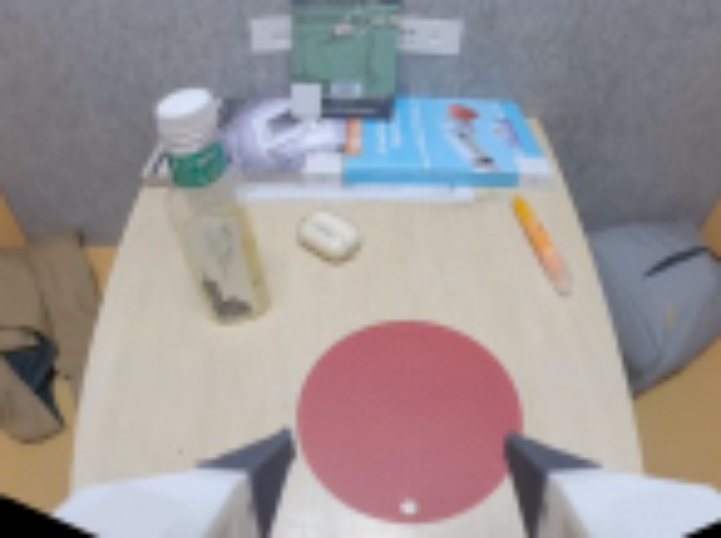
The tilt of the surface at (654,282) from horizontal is 12 deg.
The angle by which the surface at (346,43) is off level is 72 deg.
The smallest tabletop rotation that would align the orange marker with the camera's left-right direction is 81 deg.
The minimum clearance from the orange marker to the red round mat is 11 cm.
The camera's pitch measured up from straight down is 40 deg.
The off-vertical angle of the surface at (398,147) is 89 deg.
